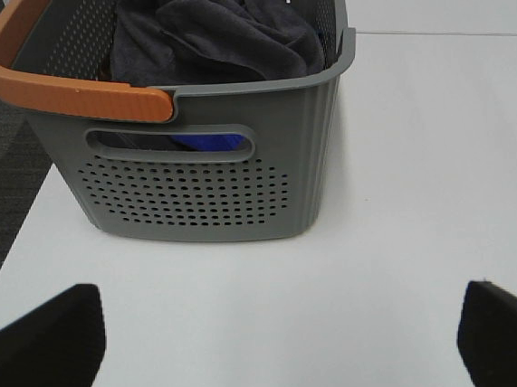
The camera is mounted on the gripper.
Checking the dark charcoal towel @ column 216, row 41 against the orange handle @ column 77, row 95, the one nearer my gripper is the orange handle.
The along-axis distance from the fingertips to the grey perforated basket @ column 204, row 185 works out to 241 millimeters.
Seen from the wrist camera, the grey perforated basket @ column 204, row 185 is offset from the fingertips by 60 millimeters to the left.
